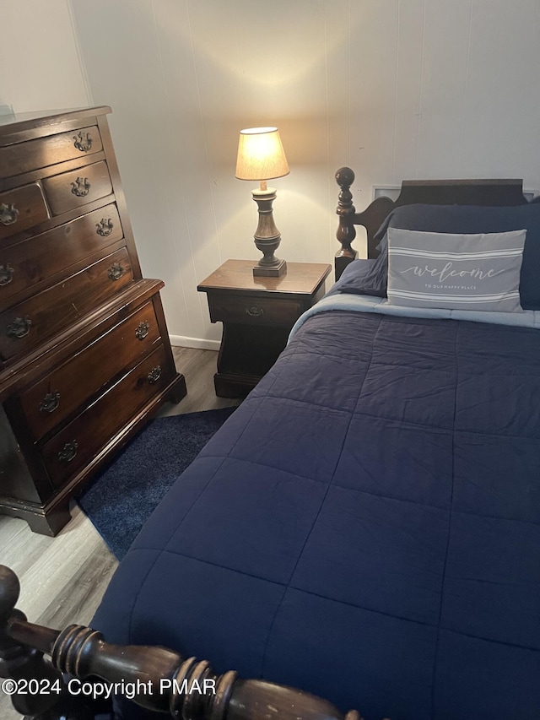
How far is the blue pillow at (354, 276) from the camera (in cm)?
205.7
